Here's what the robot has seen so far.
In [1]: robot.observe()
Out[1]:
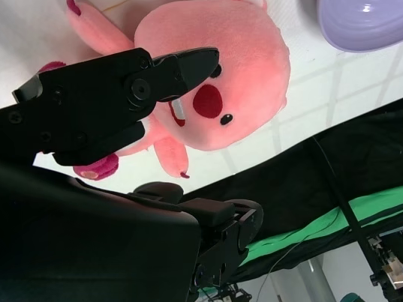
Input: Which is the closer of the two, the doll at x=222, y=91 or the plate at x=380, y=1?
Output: doll
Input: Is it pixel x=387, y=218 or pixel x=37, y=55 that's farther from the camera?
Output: pixel x=387, y=218
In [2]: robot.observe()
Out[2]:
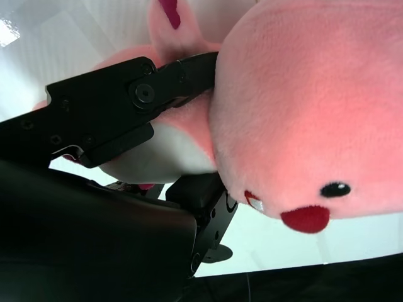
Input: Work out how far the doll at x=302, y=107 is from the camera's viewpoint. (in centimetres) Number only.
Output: 8.0
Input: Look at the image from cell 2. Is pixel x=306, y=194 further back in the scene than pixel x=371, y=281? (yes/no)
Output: no
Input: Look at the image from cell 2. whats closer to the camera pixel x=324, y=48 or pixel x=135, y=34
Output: pixel x=324, y=48
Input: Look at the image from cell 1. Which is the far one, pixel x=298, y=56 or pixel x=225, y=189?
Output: pixel x=225, y=189
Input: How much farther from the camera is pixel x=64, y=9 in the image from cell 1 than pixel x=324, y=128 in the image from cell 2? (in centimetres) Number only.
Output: 12.7
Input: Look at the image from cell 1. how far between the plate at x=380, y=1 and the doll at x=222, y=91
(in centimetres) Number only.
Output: 21.2
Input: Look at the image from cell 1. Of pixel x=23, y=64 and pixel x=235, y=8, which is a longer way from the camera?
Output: pixel x=23, y=64
